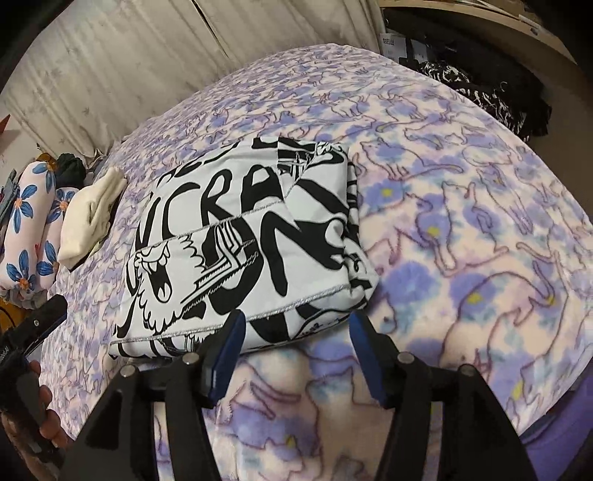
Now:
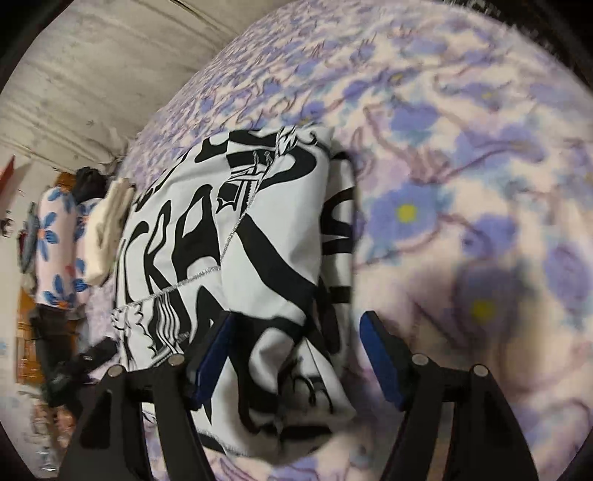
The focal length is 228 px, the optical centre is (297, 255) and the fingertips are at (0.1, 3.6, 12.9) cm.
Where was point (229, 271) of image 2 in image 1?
[293, 202]
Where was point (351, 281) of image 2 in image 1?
[358, 224]
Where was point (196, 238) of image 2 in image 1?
[264, 186]
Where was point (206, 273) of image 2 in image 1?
[272, 205]
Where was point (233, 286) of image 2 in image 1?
[297, 209]
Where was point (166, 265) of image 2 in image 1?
[230, 203]
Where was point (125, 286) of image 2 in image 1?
[164, 227]
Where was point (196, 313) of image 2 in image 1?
[261, 228]
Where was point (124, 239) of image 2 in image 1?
[157, 197]
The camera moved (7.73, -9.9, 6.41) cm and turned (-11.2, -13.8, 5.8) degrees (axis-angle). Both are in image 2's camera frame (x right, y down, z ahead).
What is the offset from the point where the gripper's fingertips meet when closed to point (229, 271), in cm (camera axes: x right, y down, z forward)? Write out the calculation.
Match in image 1: (293, 202)
Lens distortion: small
With the camera's turn undone = (293, 202) rotated by (11.2, 13.8, -5.8) degrees = (342, 148)
Disparity in y = 148 − 271 = -123 px
Pixels from centre = 148 − 255 = -107 px
Depth = (focal length × move down − pixels from centre × move ahead) ÷ disparity = (228 × (-9.9) − (-107) × 6.41) ÷ (-123) = (-2257.2 − (-685.87)) ÷ (-123) = -1571.33 ÷ (-123) = 12.8 cm
Right of the camera = (x − centre x) × depth ÷ focal length = (229 − 297) × 12.8 ÷ 228 = -3.8 cm
Down from the camera = (y − centre y) × depth ÷ focal length = (271 − 255) × 12.8 ÷ 228 = 0.9 cm
Offset = (right, down, depth) − fingertips = (-3.8, 0.9, 12.8) − (0.1, 3.6, 12.9) = (-3.9, -2.7, -0.1) cm
If I closed now, would that point be between the fingertips? no
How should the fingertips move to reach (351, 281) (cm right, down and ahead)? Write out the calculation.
Match in image 1: (358, 224)
Lens distortion: small
With the camera's turn undone = (358, 224) rotated by (11.2, 13.8, -5.8) degrees = (421, 161)
Disparity in y = 161 − 281 = -120 px
Pixels from centre = 161 − 255 = -94 px
Depth = (focal length × move down − pixels from centre × move ahead) ÷ disparity = (228 × (-9.9) − (-94) × 6.41) ÷ (-120) = (-2257.2 − (-602.54)) ÷ (-120) = -1654.66 ÷ (-120) = 13.8 cm
Right of the camera = (x − centre x) × depth ÷ focal length = (351 − 297) × 13.8 ÷ 228 = 3.3 cm
Down from the camera = (y − centre y) × depth ÷ focal length = (281 − 255) × 13.8 ÷ 228 = 1.6 cm
Offset = (right, down, depth) − fingertips = (3.3, 1.6, 13.8) − (0.1, 3.6, 12.9) = (3.2, -2.0, 0.9) cm
If I closed now, would that point be between the fingertips? maybe
